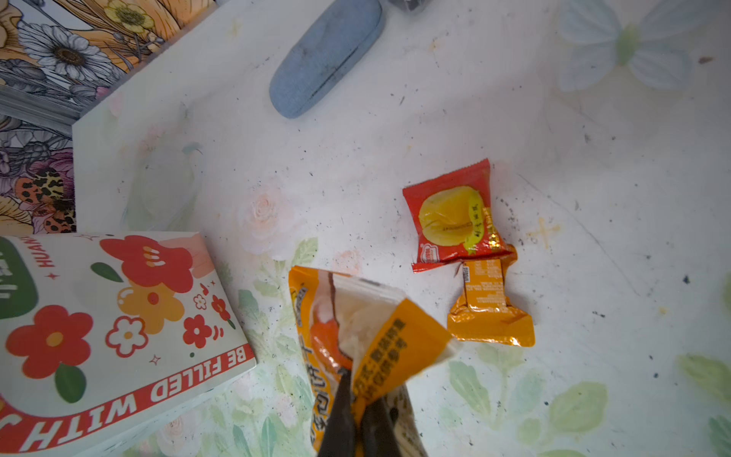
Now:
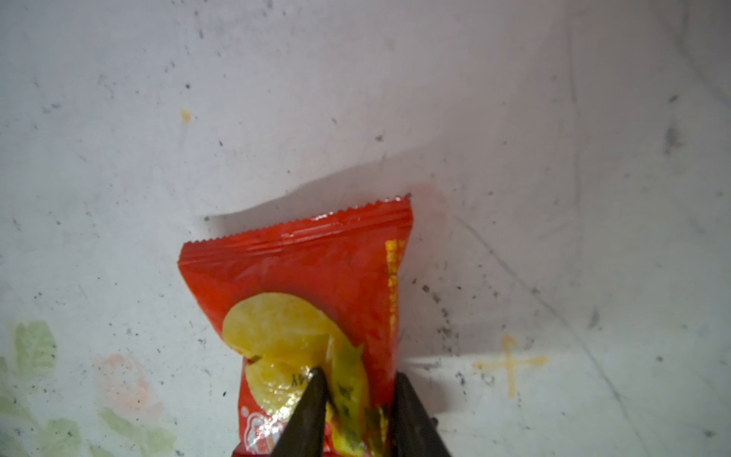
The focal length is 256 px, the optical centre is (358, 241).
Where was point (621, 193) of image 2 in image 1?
[574, 156]
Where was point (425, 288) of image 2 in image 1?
[501, 200]
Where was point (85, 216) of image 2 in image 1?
[356, 186]
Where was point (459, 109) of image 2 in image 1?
[510, 136]
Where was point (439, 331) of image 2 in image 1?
[509, 219]
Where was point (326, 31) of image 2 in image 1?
[463, 118]
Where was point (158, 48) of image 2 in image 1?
[404, 127]
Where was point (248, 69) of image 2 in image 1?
[435, 131]
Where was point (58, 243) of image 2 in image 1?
[339, 198]
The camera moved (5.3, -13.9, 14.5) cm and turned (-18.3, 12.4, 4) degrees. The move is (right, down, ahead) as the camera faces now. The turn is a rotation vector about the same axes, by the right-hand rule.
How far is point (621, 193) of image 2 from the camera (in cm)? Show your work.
Same point in image 1: (574, 156)
Lens distortion: small
Corrected for the turn = (574, 156) rotated by (18.3, -12.4, -4) degrees = (510, 59)
Parallax in y = 59 - 193 = -134 px
Pixels from centre = 59 - 241 = -182 px
Depth = (focal length * move down - pixels from centre * move ahead) / parallax = (256 * (-13.9) - (-182) * 14.5) / (-134) = (-3558.4 - (-2639)) / (-134) = -919.4 / (-134) = 6.9 cm
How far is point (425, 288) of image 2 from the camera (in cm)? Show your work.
Same point in image 1: (501, 200)
Lens distortion: small
Corrected for the turn = (501, 200) rotated by (18.3, -12.4, -4) degrees = (440, 108)
Parallax in y = 108 - 288 = -180 px
Pixels from centre = 108 - 241 = -133 px
Depth = (focal length * move down - pixels from centre * move ahead) / parallax = (256 * (-13.9) - (-133) * 14.5) / (-180) = (-3558.4 - (-1928.5)) / (-180) = -1629.9 / (-180) = 9.1 cm
